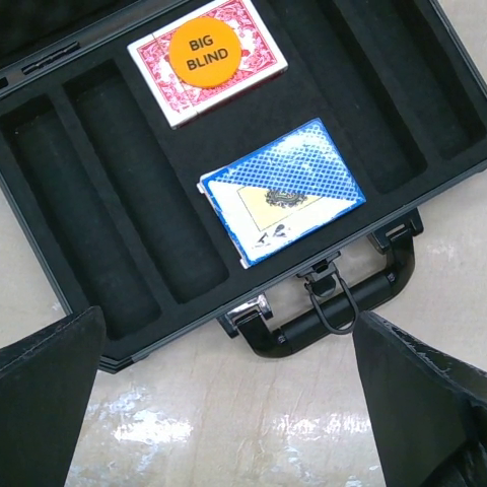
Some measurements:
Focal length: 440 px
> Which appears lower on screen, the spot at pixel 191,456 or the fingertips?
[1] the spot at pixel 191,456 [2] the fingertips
[1]
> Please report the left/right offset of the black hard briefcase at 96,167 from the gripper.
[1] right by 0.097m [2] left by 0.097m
[2]
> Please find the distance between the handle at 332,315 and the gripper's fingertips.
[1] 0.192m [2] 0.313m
[1]
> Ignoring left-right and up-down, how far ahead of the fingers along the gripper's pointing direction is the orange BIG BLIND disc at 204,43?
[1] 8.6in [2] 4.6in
[1]
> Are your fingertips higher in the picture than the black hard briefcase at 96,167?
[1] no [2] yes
[1]
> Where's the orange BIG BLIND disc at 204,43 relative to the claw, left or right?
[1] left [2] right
[1]
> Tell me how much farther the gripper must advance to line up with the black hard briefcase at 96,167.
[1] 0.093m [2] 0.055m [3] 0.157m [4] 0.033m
[3]
